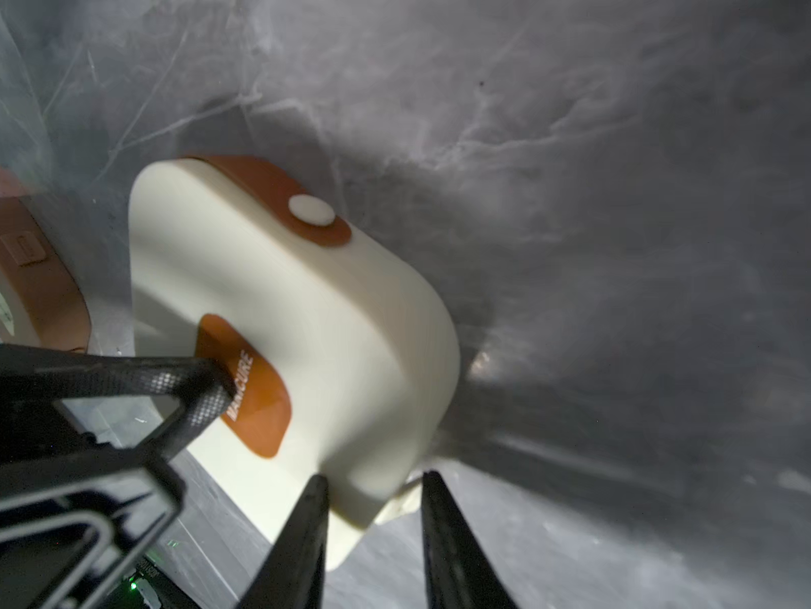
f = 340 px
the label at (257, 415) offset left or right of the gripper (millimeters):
left: 30
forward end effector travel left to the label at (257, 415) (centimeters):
1.3
